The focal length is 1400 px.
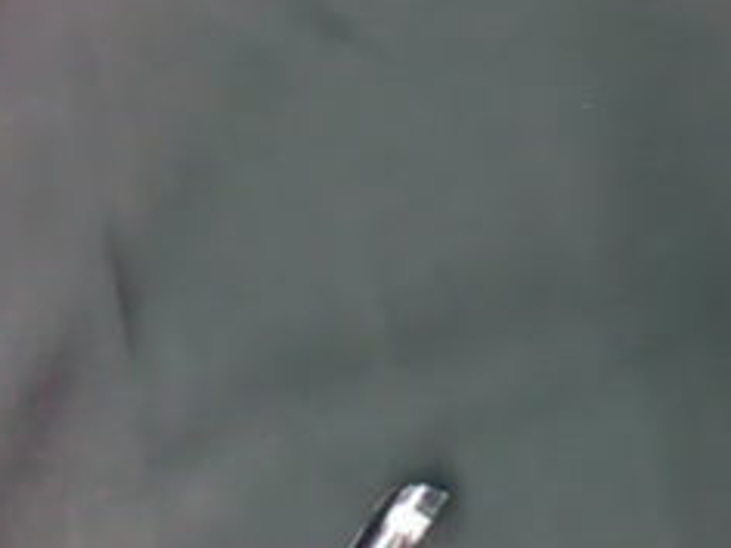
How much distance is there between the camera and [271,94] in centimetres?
37.3

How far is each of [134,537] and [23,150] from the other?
0.344 ft

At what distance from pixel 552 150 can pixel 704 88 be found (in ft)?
0.145

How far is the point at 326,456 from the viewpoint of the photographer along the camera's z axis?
0.360 m

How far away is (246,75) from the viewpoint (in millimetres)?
374

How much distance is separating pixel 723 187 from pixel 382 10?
0.336 ft

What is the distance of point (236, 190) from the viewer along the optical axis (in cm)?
37.1

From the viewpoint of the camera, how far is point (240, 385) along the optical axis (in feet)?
1.195

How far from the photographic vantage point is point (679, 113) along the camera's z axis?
0.366 m

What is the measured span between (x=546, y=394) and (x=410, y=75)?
0.092 meters

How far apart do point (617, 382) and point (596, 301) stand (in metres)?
0.022

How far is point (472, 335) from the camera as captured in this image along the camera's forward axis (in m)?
0.362

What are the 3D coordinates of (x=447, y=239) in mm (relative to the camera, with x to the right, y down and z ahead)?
(22, -9, 366)

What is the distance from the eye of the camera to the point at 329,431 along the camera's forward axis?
36.1 centimetres

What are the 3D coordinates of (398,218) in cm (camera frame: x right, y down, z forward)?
(0.9, -1.5, 36.7)

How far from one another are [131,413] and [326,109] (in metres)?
0.094

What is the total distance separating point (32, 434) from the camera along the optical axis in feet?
1.198

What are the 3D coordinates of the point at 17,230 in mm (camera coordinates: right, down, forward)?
(-90, -11, 372)
